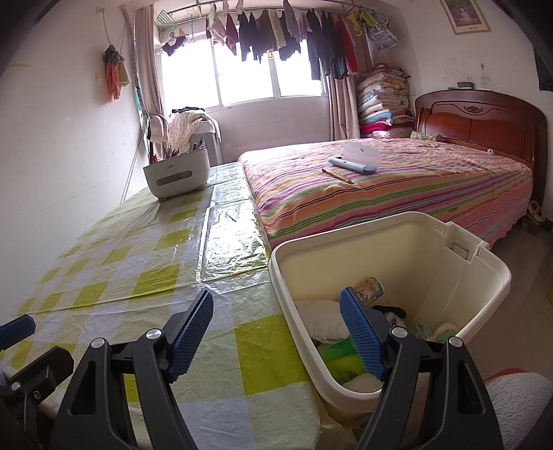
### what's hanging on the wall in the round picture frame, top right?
The frame is rectangular, not round; looks like a small picture

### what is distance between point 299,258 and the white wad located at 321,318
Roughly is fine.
7 cm

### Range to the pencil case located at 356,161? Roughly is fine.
50 cm

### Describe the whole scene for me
A bedroom seen from a gripper, with a table under a checked cloth on the left and a bed with a striped cover behind. A large cream bin in front holds assorted odds and ends. Clothes hang from a rack by the bright window, and folded fabrics are stacked near the headboard.

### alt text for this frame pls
Gripper view of a cluttered bedroom

